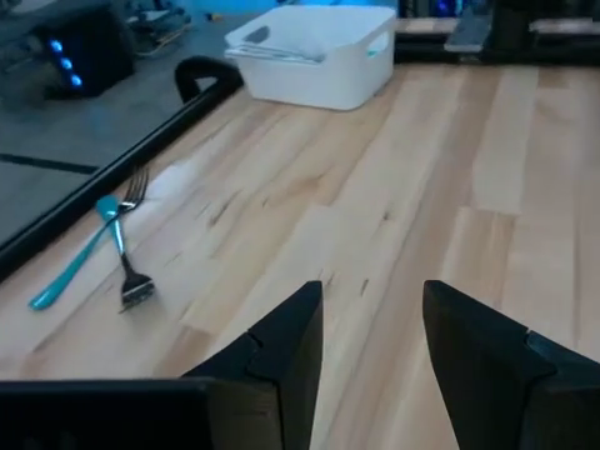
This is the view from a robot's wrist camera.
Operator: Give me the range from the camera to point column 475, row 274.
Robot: 28.3 cm.
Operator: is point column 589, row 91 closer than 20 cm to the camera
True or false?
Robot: False.
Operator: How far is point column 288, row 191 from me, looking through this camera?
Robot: 40.2 cm.
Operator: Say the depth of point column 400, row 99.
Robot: 50.1 cm.
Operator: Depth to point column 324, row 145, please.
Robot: 45.4 cm.
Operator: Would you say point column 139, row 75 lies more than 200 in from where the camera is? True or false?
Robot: False.
